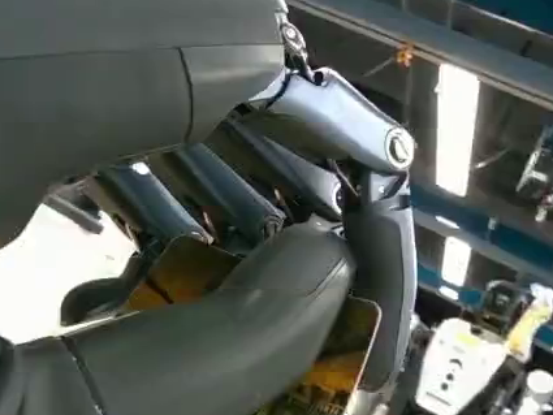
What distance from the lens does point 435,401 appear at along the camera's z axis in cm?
187.7

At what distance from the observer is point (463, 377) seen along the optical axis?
1.85m

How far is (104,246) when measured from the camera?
70.4 centimetres

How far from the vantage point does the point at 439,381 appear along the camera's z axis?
188.7 cm

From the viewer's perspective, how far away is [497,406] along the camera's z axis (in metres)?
1.79
